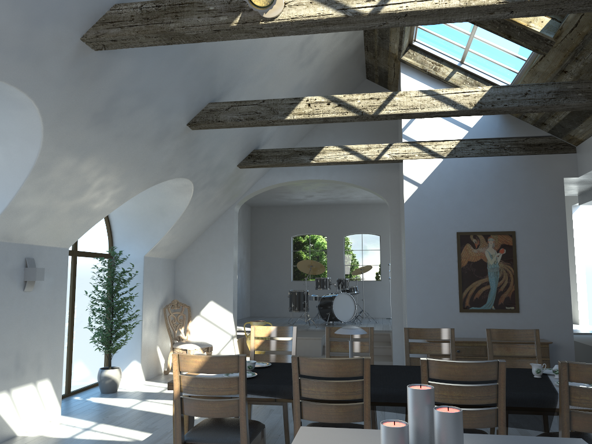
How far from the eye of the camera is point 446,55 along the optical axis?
6.92 m

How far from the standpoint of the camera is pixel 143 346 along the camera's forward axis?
746 cm

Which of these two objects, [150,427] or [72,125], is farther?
[150,427]

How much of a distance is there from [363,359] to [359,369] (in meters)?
0.06

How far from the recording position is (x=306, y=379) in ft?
9.93

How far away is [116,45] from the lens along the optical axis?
362 centimetres

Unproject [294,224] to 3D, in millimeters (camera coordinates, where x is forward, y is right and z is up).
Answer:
(13703, -39, -54)

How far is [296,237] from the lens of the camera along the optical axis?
13767mm

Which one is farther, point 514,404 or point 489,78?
point 489,78

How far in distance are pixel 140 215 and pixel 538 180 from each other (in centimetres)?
549

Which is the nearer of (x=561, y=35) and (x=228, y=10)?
(x=228, y=10)

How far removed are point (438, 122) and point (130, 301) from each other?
5071mm

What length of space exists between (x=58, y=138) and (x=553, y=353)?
240 inches

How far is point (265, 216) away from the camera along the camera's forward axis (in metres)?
13.9

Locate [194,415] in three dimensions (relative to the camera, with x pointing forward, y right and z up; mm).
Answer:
(3132, -620, -1185)

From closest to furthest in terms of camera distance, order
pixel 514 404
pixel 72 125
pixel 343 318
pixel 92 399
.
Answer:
pixel 514 404 → pixel 72 125 → pixel 92 399 → pixel 343 318

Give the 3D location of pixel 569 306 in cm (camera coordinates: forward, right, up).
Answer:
(647, 345, -107)

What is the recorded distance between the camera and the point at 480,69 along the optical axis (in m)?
6.79

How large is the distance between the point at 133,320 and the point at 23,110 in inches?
150

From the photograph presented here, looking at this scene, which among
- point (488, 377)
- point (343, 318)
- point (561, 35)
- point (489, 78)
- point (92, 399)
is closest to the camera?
point (488, 377)

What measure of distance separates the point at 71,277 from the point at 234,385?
4.36 metres

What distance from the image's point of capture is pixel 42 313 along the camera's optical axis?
5.24 metres

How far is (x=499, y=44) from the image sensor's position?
601 cm
